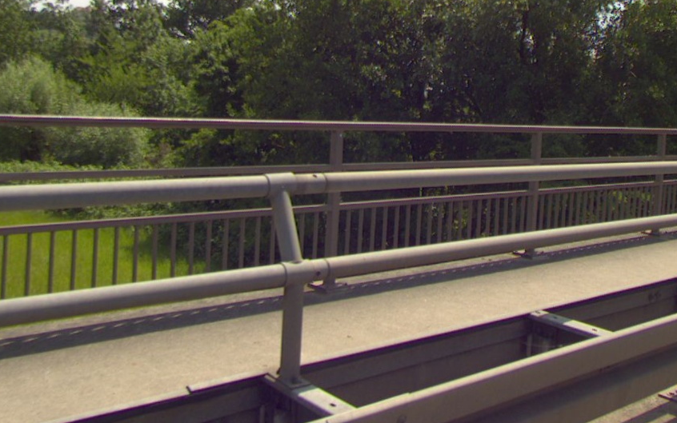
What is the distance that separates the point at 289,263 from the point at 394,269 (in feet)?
11.6

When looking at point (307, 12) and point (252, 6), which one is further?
point (252, 6)

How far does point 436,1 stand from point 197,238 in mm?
12603

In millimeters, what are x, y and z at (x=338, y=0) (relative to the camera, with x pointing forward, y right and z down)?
(23953, -10, -6240)

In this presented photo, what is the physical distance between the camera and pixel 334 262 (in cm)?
2527

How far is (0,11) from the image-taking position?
57.5 m

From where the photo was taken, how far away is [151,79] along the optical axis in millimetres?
50364

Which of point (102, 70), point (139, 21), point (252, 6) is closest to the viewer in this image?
point (252, 6)

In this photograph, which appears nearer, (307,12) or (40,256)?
(307,12)

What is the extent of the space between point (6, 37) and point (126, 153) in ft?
70.3

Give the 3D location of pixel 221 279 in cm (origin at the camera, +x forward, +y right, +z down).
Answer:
(2659, -382, 211)

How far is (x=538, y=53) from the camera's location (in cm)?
2413

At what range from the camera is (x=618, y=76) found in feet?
77.9

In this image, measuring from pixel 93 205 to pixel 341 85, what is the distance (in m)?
14.1

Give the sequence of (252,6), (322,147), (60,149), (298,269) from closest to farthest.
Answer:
(298,269) → (322,147) → (252,6) → (60,149)

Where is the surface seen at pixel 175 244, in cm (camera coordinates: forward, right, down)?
(3150, -632, 120)

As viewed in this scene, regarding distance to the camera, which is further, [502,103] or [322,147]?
[322,147]

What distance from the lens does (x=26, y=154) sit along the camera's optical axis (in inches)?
1930

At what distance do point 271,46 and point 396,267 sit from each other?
8.23m

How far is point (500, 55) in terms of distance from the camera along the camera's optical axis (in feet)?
74.7

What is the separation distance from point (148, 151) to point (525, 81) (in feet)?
89.5

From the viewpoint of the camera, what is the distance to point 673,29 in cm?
2262

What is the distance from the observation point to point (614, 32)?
2297cm
